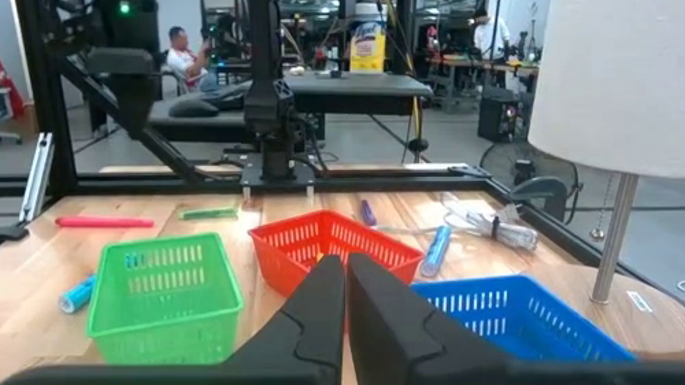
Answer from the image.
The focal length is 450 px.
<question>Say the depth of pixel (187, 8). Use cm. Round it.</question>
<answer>about 444 cm</answer>
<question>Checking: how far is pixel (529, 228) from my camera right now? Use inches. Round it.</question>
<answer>about 23 in</answer>
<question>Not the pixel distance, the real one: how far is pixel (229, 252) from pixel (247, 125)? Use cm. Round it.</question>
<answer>about 26 cm</answer>
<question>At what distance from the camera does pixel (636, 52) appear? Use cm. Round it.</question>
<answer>about 29 cm</answer>
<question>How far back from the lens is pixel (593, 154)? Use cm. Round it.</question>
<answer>about 32 cm</answer>
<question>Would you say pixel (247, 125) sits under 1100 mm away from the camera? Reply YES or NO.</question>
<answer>YES</answer>
